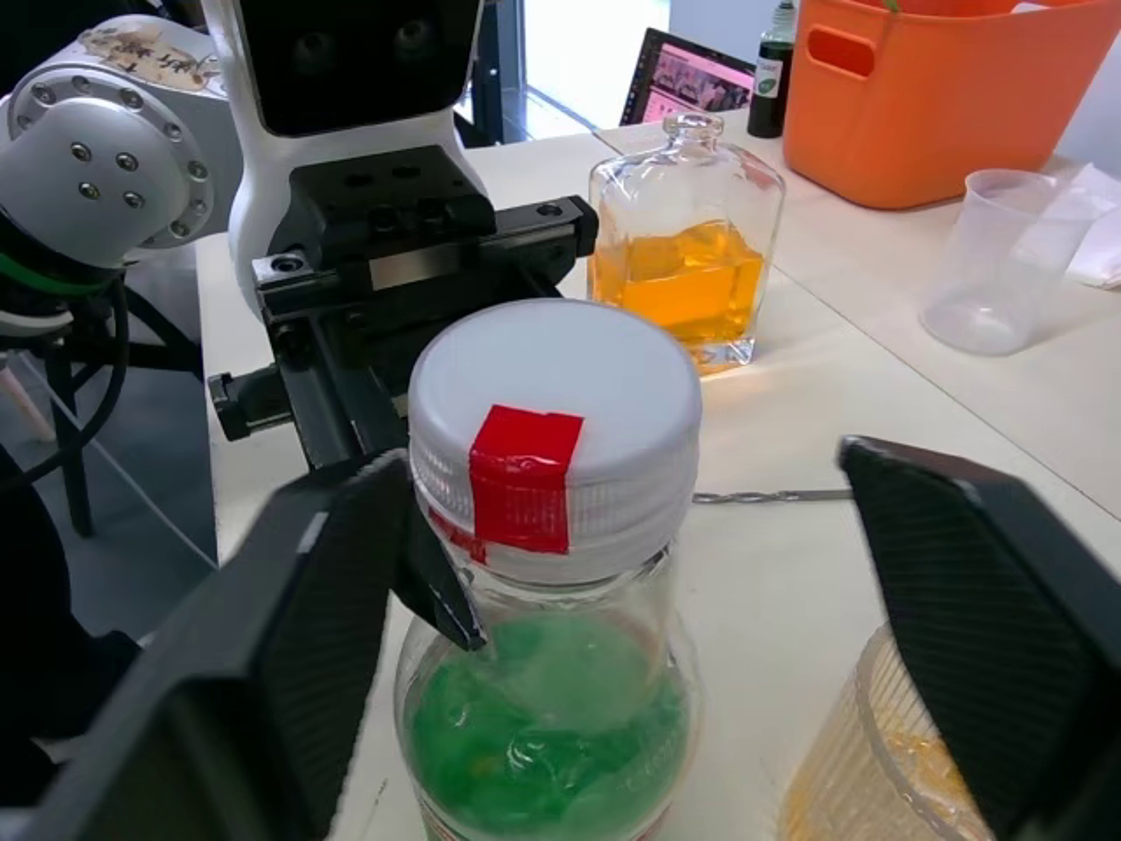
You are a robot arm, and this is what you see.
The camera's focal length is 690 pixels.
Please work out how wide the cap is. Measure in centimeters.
3.1cm.
